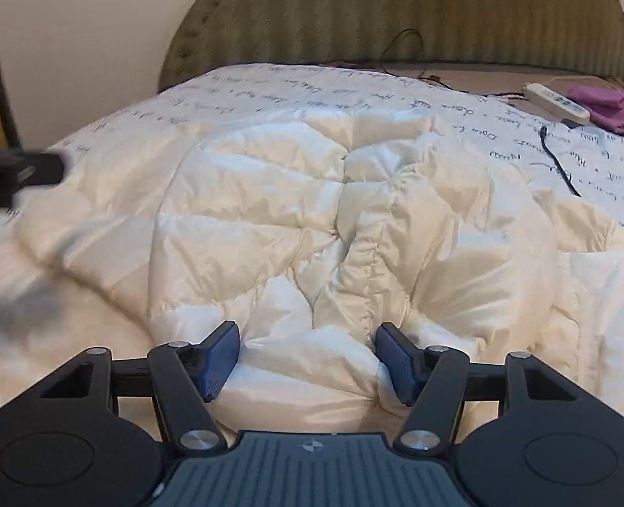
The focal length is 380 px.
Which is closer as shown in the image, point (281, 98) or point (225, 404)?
point (225, 404)

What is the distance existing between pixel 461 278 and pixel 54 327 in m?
0.228

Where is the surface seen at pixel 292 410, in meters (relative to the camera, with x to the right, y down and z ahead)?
(-0.006, 0.051, 0.115)

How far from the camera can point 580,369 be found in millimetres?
161

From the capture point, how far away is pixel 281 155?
8.52 inches

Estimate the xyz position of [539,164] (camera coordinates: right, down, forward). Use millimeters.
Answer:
(263, -102, 371)

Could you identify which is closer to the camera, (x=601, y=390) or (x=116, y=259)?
(x=601, y=390)

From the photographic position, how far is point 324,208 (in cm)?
19.5

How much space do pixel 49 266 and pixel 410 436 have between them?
0.906 feet

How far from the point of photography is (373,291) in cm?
14.9

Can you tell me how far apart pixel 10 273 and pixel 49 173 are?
0.521 feet

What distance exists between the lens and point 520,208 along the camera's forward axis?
0.540 feet

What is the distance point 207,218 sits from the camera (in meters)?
0.183

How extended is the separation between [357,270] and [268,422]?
2.72 inches

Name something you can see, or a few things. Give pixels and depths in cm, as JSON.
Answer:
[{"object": "headboard", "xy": [397, 6], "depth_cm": 87.1}, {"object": "power strip", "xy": [556, 103], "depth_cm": 66.4}, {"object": "purple cloth", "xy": [611, 107], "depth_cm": 63.2}]

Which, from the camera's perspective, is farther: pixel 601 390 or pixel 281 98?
pixel 281 98

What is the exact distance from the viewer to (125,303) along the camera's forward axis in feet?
0.644

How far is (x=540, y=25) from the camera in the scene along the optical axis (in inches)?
38.51
